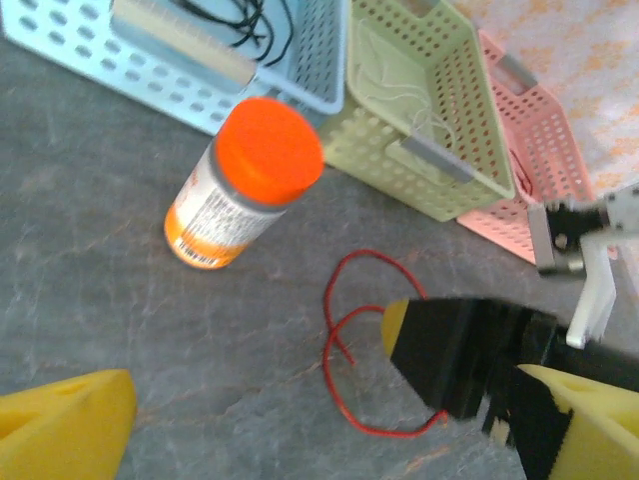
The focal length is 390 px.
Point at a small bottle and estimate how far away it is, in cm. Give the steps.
Position in the image: (263, 160)
Edges: (205, 151), (274, 220)
Span in the image = sqrt((274 - 205)^2 + (220 - 151)^2) = 98 px
Physical span: about 4.8 cm
Depth = focal length * physical span / span in the image = 390 * 4.8 / 98 = 19.1 cm
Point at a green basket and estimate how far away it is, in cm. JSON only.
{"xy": [415, 132], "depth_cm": 31.3}
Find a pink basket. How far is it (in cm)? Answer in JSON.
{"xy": [549, 169], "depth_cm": 59.2}
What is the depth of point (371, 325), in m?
0.319
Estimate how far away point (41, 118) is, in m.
0.235
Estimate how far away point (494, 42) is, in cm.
54.8
